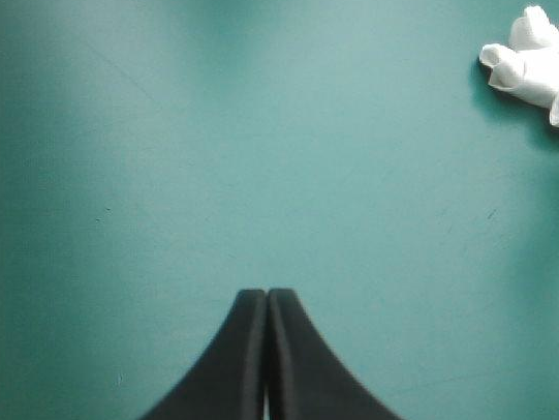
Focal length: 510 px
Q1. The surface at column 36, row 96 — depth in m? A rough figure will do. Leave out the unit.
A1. 0.50

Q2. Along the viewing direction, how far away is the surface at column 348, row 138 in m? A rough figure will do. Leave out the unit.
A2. 0.55

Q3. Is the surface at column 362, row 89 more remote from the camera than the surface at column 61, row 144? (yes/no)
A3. Yes.

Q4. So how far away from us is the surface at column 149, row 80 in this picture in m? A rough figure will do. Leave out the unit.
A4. 0.54

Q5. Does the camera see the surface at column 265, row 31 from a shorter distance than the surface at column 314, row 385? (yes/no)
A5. No.

